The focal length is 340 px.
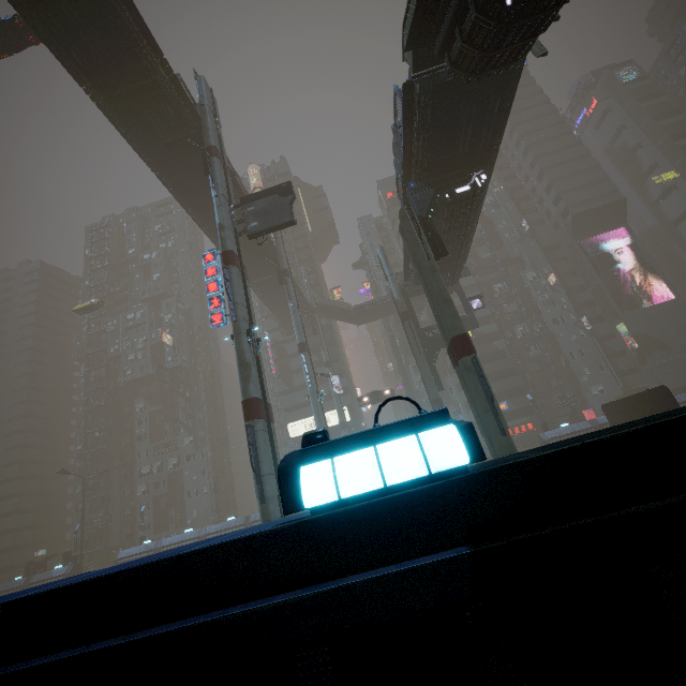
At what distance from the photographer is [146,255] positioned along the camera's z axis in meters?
76.3

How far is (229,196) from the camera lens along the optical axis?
2280 cm

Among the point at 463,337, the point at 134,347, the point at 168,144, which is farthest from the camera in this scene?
the point at 134,347

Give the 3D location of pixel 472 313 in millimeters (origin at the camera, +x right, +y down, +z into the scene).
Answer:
(12697, -2898, 33719)

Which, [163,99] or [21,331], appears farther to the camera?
[21,331]

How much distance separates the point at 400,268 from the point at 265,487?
55.2 m

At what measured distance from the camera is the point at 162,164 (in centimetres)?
2775

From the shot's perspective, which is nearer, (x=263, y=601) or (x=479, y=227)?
(x=263, y=601)

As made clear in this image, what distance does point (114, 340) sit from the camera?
6788 centimetres

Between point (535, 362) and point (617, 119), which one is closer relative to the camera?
point (535, 362)

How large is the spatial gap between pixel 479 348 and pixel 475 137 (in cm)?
3974

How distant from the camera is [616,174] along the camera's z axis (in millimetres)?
79562

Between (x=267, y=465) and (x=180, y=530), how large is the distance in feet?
175

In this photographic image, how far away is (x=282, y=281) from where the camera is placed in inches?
1501

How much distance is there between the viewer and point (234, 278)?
1925 centimetres

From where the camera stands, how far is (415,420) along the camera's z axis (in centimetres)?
226

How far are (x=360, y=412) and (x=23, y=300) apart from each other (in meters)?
82.3

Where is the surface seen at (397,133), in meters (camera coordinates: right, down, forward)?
(3.30, -12.79, 20.94)

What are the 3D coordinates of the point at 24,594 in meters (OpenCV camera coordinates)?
(-2.36, 1.86, 2.54)

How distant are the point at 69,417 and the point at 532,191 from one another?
10979 centimetres

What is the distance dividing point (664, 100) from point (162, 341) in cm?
11301

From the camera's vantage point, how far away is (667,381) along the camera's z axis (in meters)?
49.0

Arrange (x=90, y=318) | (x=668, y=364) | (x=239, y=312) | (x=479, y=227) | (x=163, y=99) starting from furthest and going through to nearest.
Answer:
1. (x=90, y=318)
2. (x=479, y=227)
3. (x=668, y=364)
4. (x=163, y=99)
5. (x=239, y=312)
